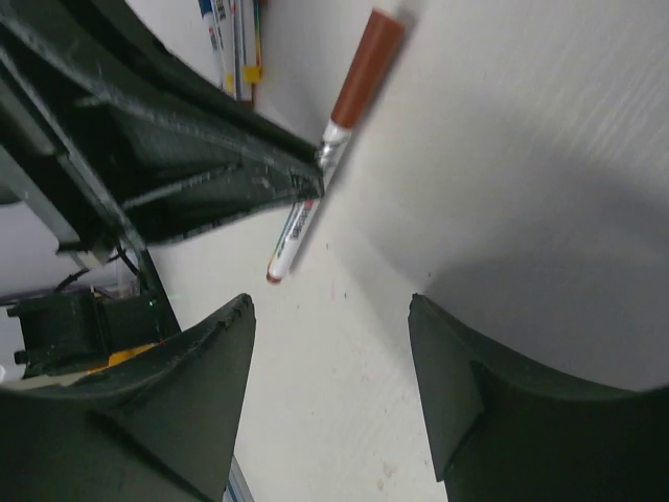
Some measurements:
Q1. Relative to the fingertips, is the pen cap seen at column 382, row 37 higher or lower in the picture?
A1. The pen cap seen at column 382, row 37 is higher in the picture.

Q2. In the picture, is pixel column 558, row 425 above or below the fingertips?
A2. Pixel column 558, row 425 appears below the fingertips in the picture.

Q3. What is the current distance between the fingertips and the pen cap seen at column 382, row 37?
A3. Around 9 cm to the pen cap seen at column 382, row 37.

